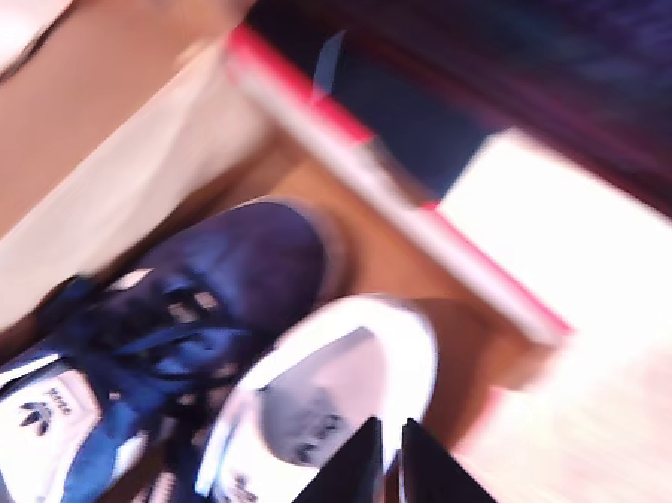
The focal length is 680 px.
What is the distance between the camera and the surface at (625, 121)?
Answer:
About 25.0 cm
So how far away from us is the surface at (428, 152) in this picture?
Answer:
About 40.8 cm
What's the 3D distance the surface at (197, 345) to the surface at (625, 121)?
Answer:
About 20.9 cm
Give the depth of the surface at (197, 345) relative to the camera.
Answer:
About 32.1 cm
What's the camera's distance to the surface at (409, 463)?
Answer:
About 10.7 cm
How far into the scene is the surface at (413, 307), counting from the camera?
Answer:
About 38.3 cm
Find the depth of the surface at (359, 380).
Answer:
About 31.6 cm
Less than 40 cm from the camera: is that where the surface at (179, 432) is? Return a boolean.
Answer:
True
